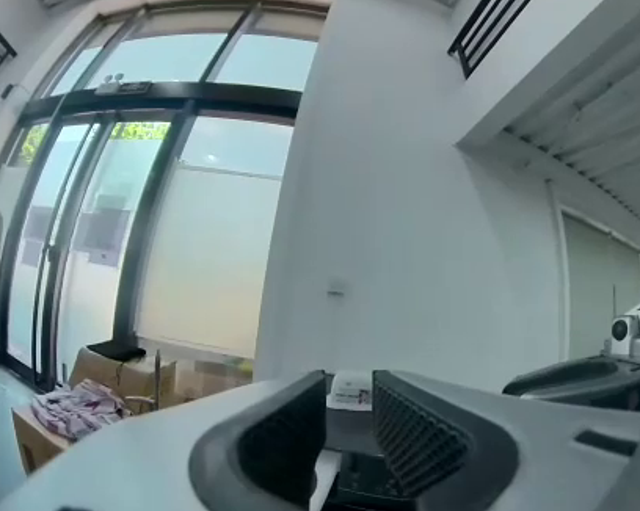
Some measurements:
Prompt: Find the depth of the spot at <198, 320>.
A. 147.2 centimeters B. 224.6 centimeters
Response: A.

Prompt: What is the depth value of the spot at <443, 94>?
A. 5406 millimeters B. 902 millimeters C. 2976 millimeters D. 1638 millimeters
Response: D.

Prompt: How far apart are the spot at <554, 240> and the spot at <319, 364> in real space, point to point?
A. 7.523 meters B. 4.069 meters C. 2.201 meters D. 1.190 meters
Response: C.

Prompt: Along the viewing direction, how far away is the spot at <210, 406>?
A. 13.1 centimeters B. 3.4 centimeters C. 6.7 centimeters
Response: C.

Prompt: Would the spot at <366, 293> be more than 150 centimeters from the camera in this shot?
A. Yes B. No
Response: B.

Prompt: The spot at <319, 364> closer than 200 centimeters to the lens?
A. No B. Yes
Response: B.

